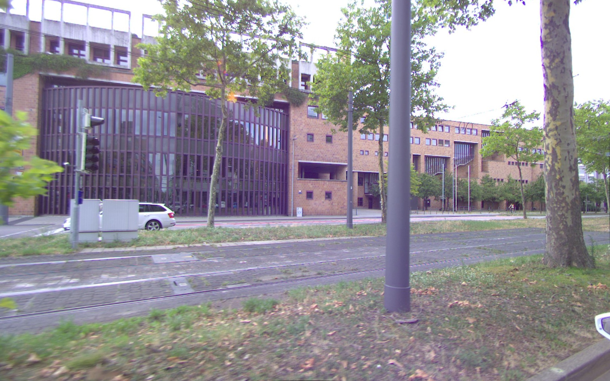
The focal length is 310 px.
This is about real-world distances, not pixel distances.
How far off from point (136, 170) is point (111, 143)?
3262 mm

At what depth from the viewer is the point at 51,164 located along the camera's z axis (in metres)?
2.92

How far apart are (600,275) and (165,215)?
51.6 ft

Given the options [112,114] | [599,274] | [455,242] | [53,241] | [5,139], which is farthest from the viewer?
[112,114]

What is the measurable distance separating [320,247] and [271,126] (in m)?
26.7

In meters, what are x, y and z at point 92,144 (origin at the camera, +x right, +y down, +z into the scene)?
(-6.82, -1.47, 9.92)

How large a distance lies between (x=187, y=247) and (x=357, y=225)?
9.13 m

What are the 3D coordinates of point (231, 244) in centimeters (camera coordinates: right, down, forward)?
(-261, 170, 1075)

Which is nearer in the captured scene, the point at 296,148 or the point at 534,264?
the point at 534,264

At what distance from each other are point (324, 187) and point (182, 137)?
1665 centimetres

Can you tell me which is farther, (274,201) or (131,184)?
(274,201)

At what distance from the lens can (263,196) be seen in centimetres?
3440

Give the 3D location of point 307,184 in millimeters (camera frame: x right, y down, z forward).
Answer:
(-25, -970, 37105)

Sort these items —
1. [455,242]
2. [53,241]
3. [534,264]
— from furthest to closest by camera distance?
[455,242] > [53,241] > [534,264]

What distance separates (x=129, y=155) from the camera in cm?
2883

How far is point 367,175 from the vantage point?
71.7 metres

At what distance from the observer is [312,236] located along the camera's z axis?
44.2 feet

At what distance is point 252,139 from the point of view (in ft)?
110

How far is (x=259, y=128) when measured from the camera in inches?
1341

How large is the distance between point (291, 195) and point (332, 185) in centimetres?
542

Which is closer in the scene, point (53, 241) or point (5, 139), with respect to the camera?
point (5, 139)

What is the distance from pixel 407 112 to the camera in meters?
4.08

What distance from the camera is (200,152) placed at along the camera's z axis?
30593 millimetres
